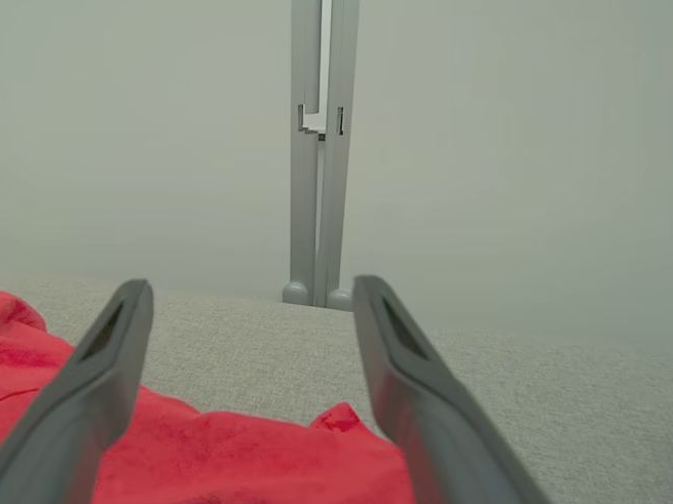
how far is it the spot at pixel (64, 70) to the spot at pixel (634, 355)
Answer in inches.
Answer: 30 in.
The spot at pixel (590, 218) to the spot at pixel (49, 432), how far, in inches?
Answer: 28 in.
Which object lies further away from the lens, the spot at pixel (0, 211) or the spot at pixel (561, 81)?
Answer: The spot at pixel (0, 211).
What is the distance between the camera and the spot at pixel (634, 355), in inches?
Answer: 17 in.
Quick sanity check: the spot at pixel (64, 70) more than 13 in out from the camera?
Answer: Yes.
